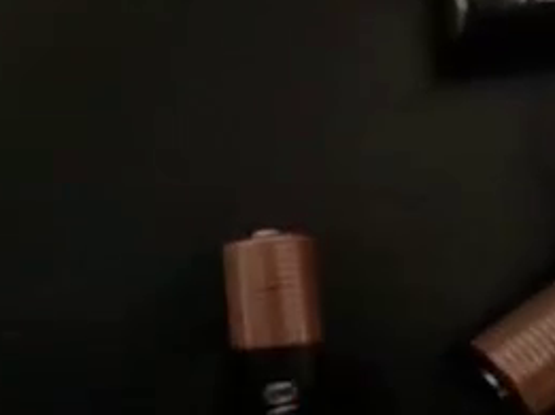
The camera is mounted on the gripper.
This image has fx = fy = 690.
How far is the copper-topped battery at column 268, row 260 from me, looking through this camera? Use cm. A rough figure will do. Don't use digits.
ten centimetres
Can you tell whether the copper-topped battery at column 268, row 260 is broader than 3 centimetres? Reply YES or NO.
NO
